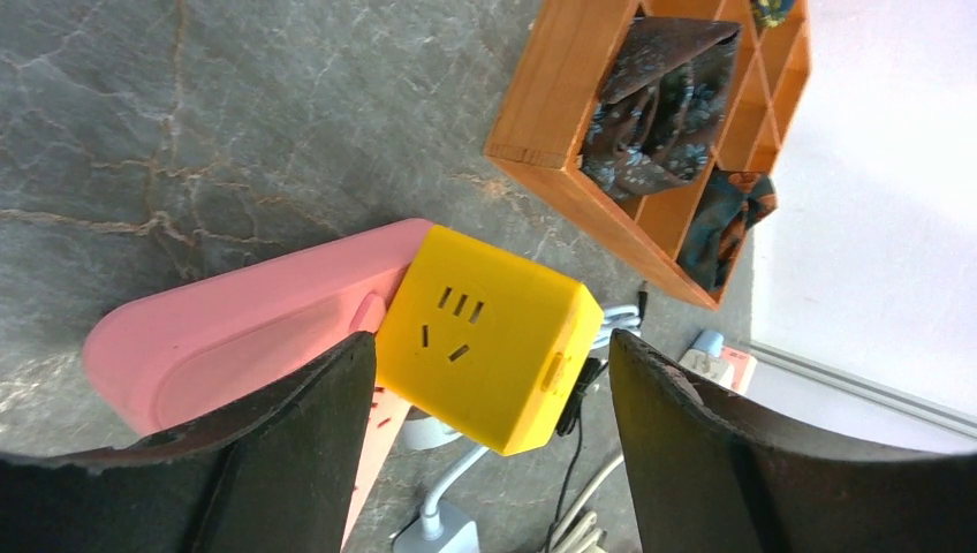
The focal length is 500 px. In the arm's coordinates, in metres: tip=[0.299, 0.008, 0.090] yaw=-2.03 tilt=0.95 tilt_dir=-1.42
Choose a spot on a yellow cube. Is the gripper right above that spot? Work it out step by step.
Yellow cube: at (489, 334)
Spot straight below the gripper: (437, 317)
Error right in the image ≈ 0.006 m
Error up in the image ≈ -0.003 m
Image right, in the arm's axes = (cos(yaw), sin(yaw)) = (cos(-2.03), sin(-2.03)) = (-0.443, -0.896)
Image up, in the arm's axes = (-sin(yaw), cos(yaw)) = (0.896, -0.443)
Move = error right · image right + error up · image up = 0.006 · (-0.443, -0.896) + (-0.003) · (0.896, -0.443) = (-0.005, -0.004) m
New position = tip + move = (0.299, 0.008) + (-0.005, -0.004) = (0.294, 0.004) m
Length of the move = √((-0.005)² + (-0.004)²) = 0.006 m
Lined up (within 0.02 m)? 0.006 < 0.02, so yes
